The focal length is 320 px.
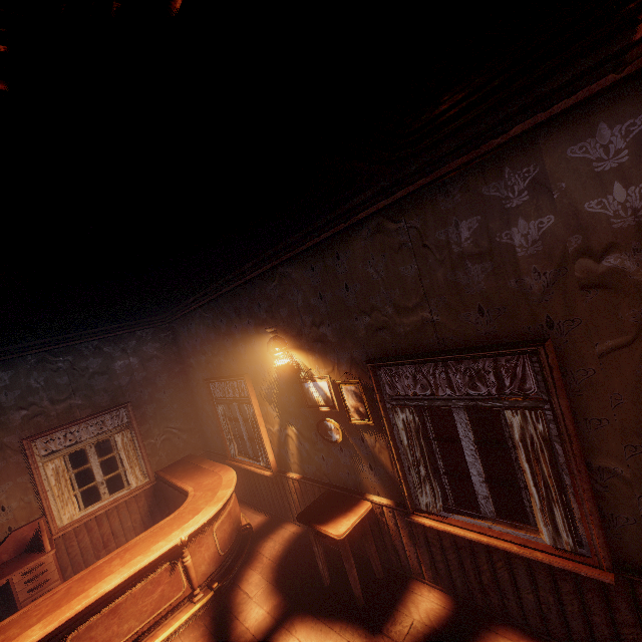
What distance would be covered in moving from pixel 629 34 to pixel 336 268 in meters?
2.37

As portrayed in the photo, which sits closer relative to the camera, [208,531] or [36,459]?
[208,531]

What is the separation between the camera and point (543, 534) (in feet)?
7.91

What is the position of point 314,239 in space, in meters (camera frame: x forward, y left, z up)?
(3.32, 0.07, 0.85)

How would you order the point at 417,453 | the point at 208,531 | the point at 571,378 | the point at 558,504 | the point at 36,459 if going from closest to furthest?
the point at 571,378, the point at 558,504, the point at 417,453, the point at 208,531, the point at 36,459

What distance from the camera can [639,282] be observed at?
1802 millimetres

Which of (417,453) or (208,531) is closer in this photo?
(417,453)

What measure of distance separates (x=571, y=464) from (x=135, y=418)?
666cm

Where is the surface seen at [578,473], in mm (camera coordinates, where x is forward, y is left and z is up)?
(2141, -1716, -1020)

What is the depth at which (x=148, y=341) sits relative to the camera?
6641 mm

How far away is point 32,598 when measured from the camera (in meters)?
4.46

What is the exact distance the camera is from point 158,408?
6543 mm

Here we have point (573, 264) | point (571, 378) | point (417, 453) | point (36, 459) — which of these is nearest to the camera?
point (573, 264)

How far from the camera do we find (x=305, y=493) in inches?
182

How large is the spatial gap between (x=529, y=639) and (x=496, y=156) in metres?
3.78

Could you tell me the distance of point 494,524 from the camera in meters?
2.70

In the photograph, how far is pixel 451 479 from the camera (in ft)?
16.3

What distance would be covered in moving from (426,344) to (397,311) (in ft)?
1.28

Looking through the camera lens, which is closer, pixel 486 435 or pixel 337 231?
pixel 337 231

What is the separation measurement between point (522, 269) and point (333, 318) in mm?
1841

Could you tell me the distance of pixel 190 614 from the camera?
372 cm

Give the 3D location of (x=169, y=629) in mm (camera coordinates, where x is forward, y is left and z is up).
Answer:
(3578, 1694, -3438)

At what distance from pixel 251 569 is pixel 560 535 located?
3.78 m
